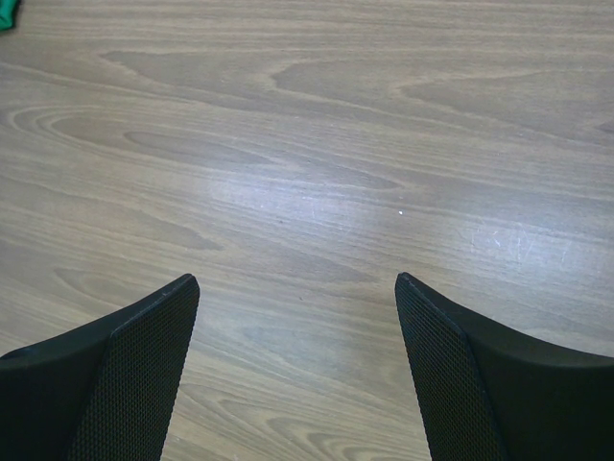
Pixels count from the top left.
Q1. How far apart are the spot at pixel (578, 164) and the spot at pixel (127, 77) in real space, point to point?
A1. 38.6 cm

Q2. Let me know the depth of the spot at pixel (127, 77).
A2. 35.9 cm

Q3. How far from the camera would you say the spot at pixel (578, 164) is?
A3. 24.8 cm

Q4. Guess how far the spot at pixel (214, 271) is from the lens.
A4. 32.6 cm

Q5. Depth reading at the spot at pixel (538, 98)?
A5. 25.6 cm

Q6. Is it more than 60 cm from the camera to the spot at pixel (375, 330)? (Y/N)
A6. N

